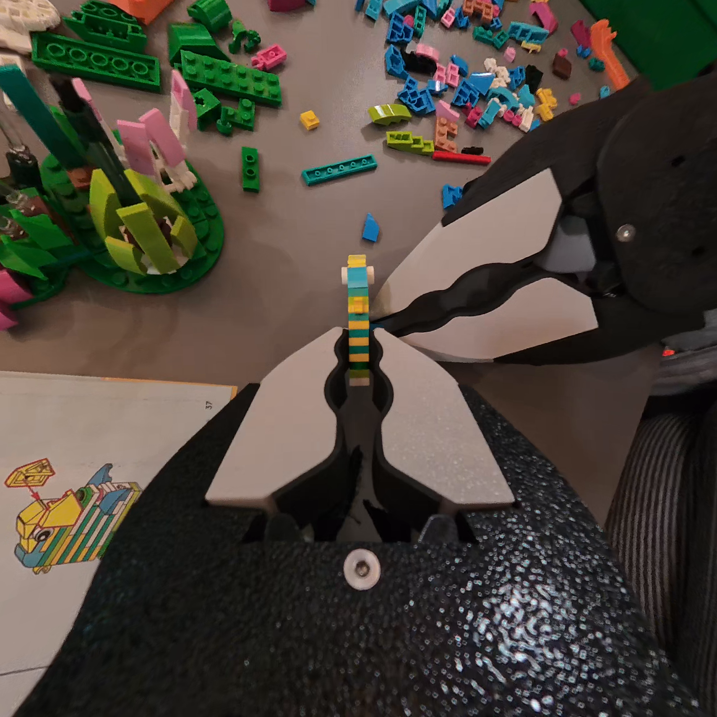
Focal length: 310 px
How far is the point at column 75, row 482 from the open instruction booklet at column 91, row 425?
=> approx. 2.1 centimetres
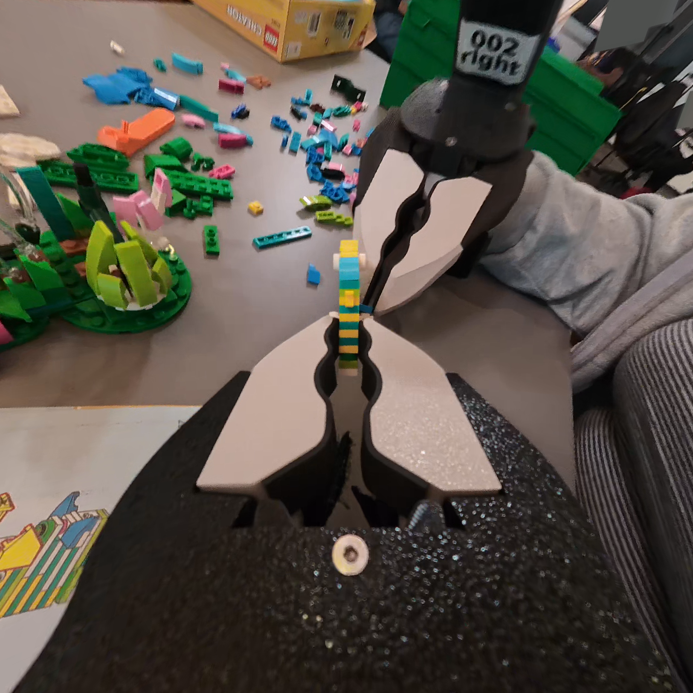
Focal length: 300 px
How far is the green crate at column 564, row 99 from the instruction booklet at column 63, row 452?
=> approx. 54.7 centimetres
